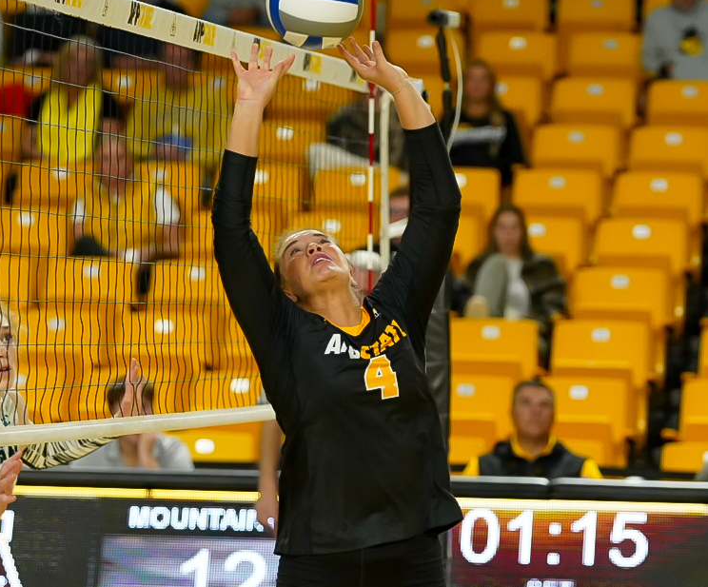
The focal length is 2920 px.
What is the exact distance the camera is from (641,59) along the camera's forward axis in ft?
73.3

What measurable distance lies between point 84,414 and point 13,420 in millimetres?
7504

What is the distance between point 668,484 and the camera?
36.6 feet

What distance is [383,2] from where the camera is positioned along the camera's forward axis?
2374 cm

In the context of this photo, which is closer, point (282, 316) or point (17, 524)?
point (282, 316)

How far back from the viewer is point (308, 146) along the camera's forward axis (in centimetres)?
1812

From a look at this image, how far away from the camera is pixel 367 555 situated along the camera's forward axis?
762cm

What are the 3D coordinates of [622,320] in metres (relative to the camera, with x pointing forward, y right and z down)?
(18.13, 1.67, 0.17)

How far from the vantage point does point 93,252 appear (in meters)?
18.2

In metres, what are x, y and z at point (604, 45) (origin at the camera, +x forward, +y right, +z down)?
(22.58, 1.94, -1.92)

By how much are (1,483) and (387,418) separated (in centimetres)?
106

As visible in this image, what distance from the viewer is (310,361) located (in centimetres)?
786

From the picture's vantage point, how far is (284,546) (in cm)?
775

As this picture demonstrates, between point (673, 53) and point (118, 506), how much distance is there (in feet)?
37.0

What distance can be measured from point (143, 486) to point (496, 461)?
2.68m

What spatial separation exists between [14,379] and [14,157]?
962 centimetres

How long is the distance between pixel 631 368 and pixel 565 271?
2.06 meters

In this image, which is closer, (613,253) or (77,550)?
(77,550)

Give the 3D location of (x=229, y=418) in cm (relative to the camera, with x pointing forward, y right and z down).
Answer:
(1036, -44, 44)

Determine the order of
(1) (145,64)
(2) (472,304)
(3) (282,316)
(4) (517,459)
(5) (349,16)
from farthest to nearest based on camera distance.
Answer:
(1) (145,64) > (2) (472,304) > (4) (517,459) > (5) (349,16) > (3) (282,316)

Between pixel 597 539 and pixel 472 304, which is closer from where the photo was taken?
pixel 597 539

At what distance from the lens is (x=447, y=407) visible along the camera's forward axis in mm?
11879

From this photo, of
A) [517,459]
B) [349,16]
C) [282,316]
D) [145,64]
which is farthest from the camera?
[145,64]
